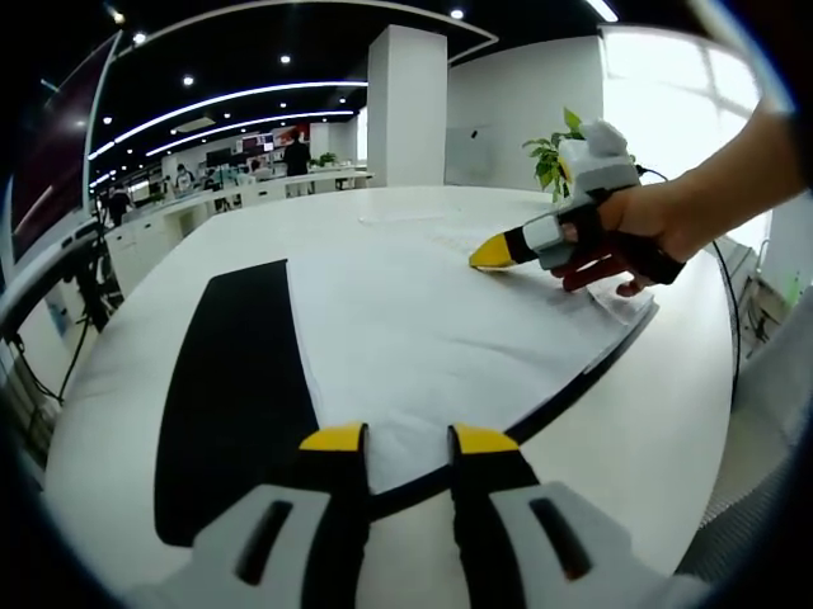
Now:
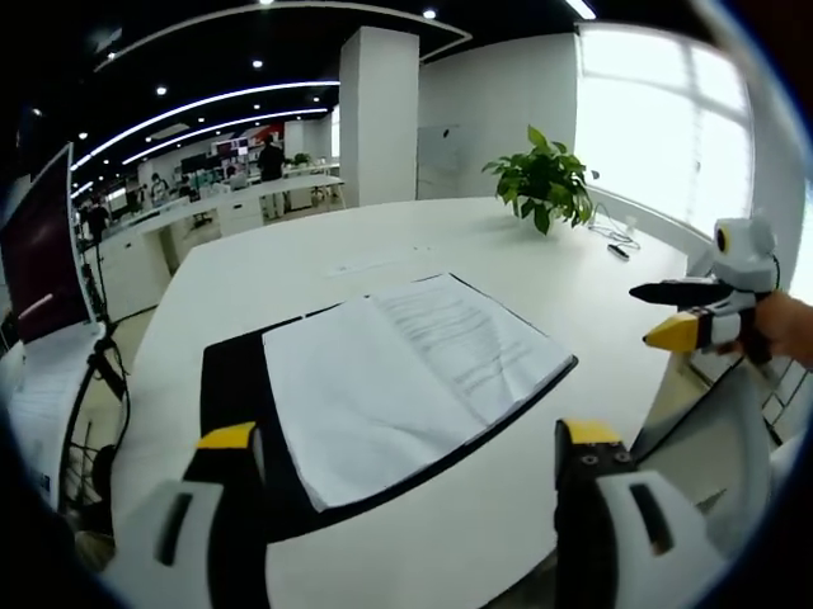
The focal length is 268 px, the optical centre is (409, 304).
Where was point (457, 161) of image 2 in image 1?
[485, 163]
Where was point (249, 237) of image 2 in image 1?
[274, 206]
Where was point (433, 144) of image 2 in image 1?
[461, 144]
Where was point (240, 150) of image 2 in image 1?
[266, 146]
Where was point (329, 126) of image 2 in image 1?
[355, 129]
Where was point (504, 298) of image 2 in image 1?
hidden
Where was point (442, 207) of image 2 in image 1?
[478, 190]
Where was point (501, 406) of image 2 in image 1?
[606, 329]
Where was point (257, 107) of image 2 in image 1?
[283, 105]
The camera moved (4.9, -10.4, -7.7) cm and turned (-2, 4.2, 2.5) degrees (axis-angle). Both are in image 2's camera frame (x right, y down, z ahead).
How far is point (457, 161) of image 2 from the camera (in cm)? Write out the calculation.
Match in image 1: (485, 163)
Lens distortion: too large to triangulate
Estimated depth ≈ 307.1 cm
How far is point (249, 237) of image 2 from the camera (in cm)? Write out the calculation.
Match in image 1: (274, 206)
Lens distortion: too large to triangulate
Estimated depth ≈ 81.0 cm
